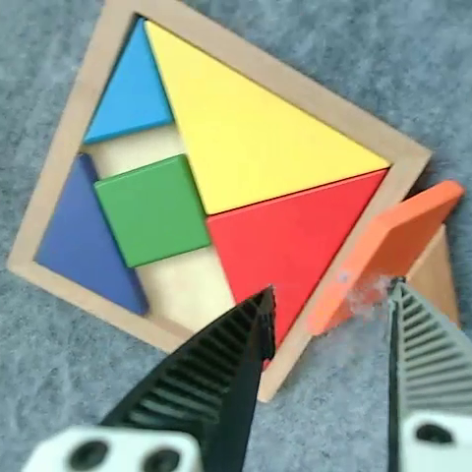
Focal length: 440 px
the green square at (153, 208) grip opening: 3.6 centimetres
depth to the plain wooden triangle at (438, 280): 16.6 centimetres
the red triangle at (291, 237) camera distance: 16.5 centimetres
